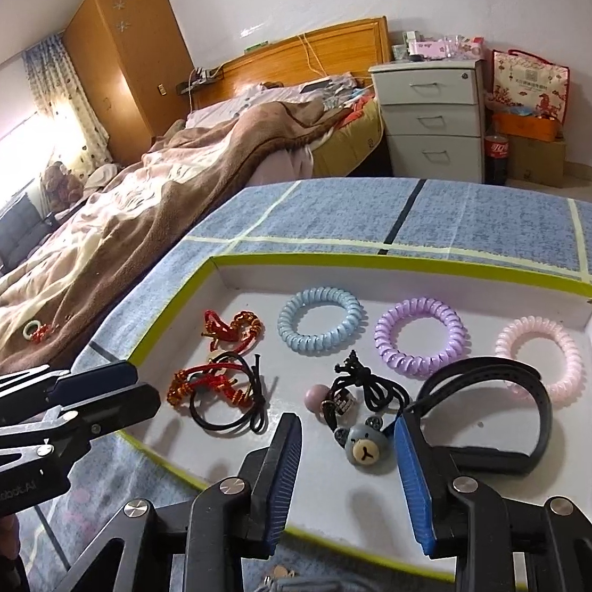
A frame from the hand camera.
Input: Suppose another picture is butted against this photo's right edge. Is the purple coil at (408, 364) nearer that shared border than the opposite edge?
Output: yes
Input: Subtracting the camera distance of the light blue coil at (319, 295) from that of the pink coil at (567, 386), is the result negative or positive?
Output: negative
Input: After an up-down flip of the picture, where would the purple coil at (408, 364) sit relative to the pink coil at (567, 386): right or left?
Output: left
Input: Sweeping across the image from its left edge, which of the pink coil at (567, 386) or the light blue coil at (319, 295) would the gripper draw level with first?
Output: the light blue coil
Input: In a nearest-first ordering of the light blue coil at (319, 295) and the pink coil at (567, 386) by distance from the camera, would placing the pink coil at (567, 386) first be wrong or correct?
Output: correct
